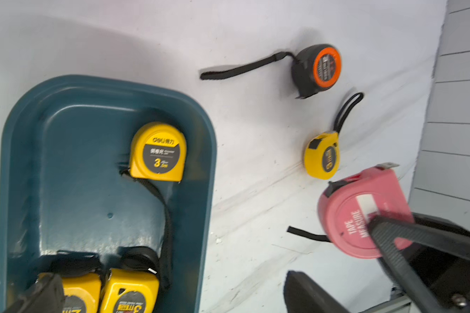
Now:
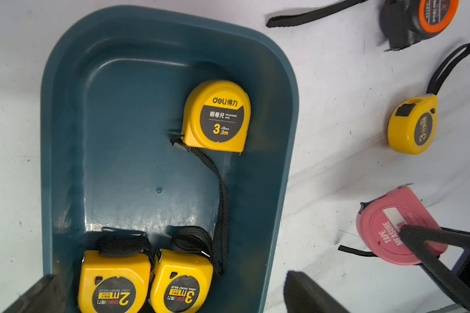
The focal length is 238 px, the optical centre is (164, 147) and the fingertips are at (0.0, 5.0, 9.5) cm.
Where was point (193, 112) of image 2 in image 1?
[137, 149]
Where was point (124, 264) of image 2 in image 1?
[76, 283]
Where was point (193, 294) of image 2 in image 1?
[140, 308]
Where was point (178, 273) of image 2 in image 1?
[125, 289]
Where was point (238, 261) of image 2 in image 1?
[180, 276]
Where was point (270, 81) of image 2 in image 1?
[197, 126]
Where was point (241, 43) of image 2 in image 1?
[170, 99]
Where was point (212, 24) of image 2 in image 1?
[148, 88]
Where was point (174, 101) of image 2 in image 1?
[122, 139]
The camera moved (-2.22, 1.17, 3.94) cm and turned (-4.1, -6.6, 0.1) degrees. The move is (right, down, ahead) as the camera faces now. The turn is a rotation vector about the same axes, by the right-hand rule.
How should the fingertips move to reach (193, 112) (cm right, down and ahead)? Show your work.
In image 1: (137, 149)
Lens distortion: small
Without the rotation = (137, 149) rotated by (4.1, 6.6, -0.1) degrees = (165, 132)
Disparity in x = 165 - 193 = -28 px
Pixels from centre = 165 - 164 = 1 px
Depth = (focal length * move right - pixels from centre * move ahead) / disparity = (238 * (-2.22) - 1 * 3.94) / (-28) = (-528.36 - 3.94) / (-28) = -532.3 / (-28) = 19.0 cm
Right of the camera = (x - centre x) * depth / focal length = (193 - 164) * 19.0 / 238 = 2.3 cm
Down from the camera = (y - centre y) * depth / focal length = (112 - 147) * 19.0 / 238 = -2.8 cm
From the fingertips = (right, down, depth) - fingertips = (2.3, -2.8, 19.0) - (0.0, 5.0, 9.5) = (2.3, -7.8, 9.5) cm
Between the fingers? no
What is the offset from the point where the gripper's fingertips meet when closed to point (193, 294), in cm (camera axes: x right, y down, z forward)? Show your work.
In image 1: (140, 308)
Lens distortion: small
Without the rotation = (140, 308) rotated by (4.1, 6.6, -0.1) degrees = (168, 284)
Disparity in x = 168 - 193 = -25 px
Pixels from centre = 168 - 164 = 4 px
Depth = (focal length * move right - pixels from centre * move ahead) / disparity = (238 * (-2.22) - 4 * 3.94) / (-25) = (-528.36 - 15.76) / (-25) = -544.12 / (-25) = 21.8 cm
Right of the camera ~ 2.7 cm
Down from the camera ~ 12.6 cm
From the fingertips = (right, down, depth) - fingertips = (2.7, 12.6, 21.8) - (0.0, 5.0, 9.5) = (2.7, 7.6, 12.3) cm
Between the fingers? no
